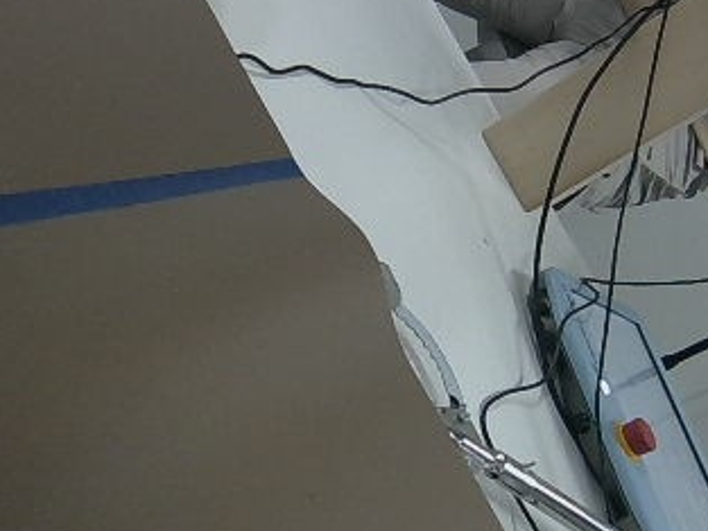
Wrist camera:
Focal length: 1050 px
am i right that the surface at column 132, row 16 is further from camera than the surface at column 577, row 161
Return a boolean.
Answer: False
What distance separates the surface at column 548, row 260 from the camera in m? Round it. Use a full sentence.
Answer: Looking through the camera, the surface at column 548, row 260 is about 1.03 m away.
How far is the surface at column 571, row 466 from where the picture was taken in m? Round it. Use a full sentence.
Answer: The z-distance from the camera to the surface at column 571, row 466 is 0.82 m.
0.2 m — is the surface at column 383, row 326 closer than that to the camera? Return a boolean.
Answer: False
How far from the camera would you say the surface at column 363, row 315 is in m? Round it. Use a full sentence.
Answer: From the lens, the surface at column 363, row 315 is about 0.44 m away.
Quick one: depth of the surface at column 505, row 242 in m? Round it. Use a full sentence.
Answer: From the viewpoint of this photo, the surface at column 505, row 242 is 0.96 m away.
